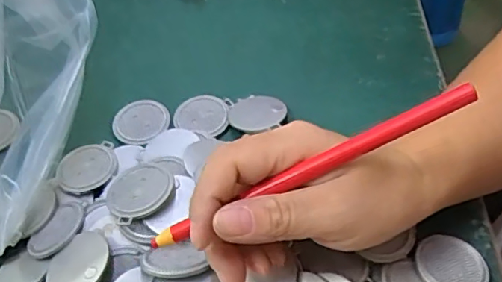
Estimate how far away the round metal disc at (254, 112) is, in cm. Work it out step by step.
Edges: (227, 113), (287, 113)
True span across the view ≈ 4.3 cm
Apparent span = 287 - 227 = 60 px
Focal length ≈ 530 px
Distance = focal length * true span / apparent span = 530 * 4.3 / 60 = 38.0 cm
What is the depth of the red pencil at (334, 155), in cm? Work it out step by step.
Edges: (151, 247), (474, 89)
True span across the view ≈ 16.4 cm
Apparent span = sqrt((474 - 151)^2 + (247 - 89)^2) = 360 px
Distance = focal length * true span / apparent span = 530 * 16.4 / 360 = 24.1 cm
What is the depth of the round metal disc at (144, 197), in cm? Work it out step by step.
Edges: (110, 212), (170, 172)
True span across the view ≈ 4.3 cm
Apparent span = sqrt((170 - 110)^2 + (212 - 172)^2) = 72 px
Distance = focal length * true span / apparent span = 530 * 4.3 / 72 = 31.7 cm
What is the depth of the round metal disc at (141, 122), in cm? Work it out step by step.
Edges: (112, 122), (170, 122)
True span across the view ≈ 4.2 cm
Apparent span = 170 - 112 = 58 px
Distance = focal length * true span / apparent span = 530 * 4.2 / 58 = 38.4 cm
